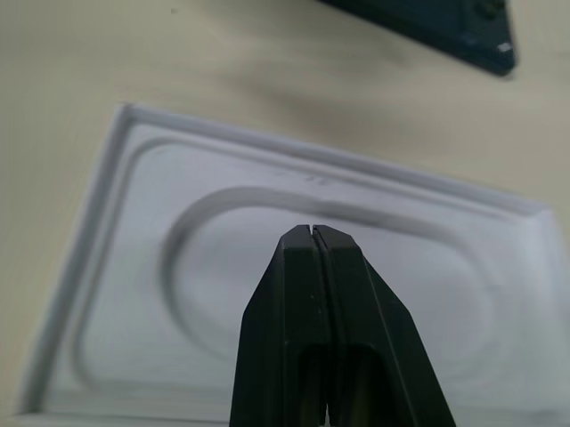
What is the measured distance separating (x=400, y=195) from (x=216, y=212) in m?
0.075

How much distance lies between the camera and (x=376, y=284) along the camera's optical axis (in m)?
0.069

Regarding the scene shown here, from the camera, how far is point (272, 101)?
17.1cm

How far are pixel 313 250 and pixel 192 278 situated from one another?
0.052m

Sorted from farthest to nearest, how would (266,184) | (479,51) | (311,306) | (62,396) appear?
(479,51), (266,184), (62,396), (311,306)

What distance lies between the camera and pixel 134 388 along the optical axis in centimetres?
9.4

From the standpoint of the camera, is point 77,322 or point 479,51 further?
point 479,51

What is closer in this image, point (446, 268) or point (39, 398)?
point (39, 398)

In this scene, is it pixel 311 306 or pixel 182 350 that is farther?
pixel 182 350

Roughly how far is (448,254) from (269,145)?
0.084 metres

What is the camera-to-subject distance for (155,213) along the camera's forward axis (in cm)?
11.6

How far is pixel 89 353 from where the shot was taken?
95 mm

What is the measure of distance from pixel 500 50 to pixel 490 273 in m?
0.165

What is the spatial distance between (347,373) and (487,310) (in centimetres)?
10.5

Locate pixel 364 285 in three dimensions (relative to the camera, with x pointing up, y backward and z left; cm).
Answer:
(-1.4, -6.7, -1.6)

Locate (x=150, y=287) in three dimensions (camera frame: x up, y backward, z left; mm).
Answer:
(-23, -106, 39)

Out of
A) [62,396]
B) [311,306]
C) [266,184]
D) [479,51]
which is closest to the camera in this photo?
[311,306]

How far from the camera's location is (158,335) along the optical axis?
0.332 feet

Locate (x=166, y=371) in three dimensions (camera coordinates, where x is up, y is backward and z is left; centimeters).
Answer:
(-4.4, -9.8, 3.2)

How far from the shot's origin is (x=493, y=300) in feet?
0.460

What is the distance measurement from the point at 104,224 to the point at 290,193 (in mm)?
64

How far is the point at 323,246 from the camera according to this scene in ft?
0.252

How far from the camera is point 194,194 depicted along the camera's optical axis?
0.123 metres
